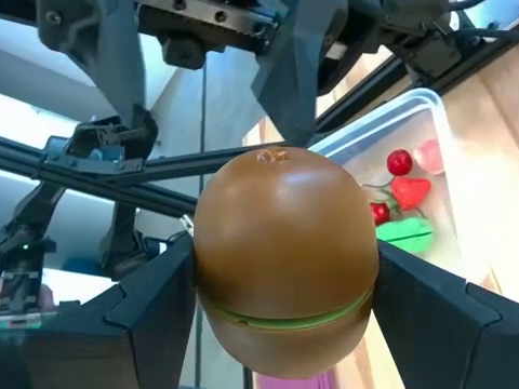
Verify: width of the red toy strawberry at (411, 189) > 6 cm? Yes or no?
no
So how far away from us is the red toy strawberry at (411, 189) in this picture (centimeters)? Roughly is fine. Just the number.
31
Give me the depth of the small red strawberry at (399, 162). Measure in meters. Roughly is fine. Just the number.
0.33
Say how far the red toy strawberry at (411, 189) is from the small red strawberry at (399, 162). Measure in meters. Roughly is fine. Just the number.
0.03
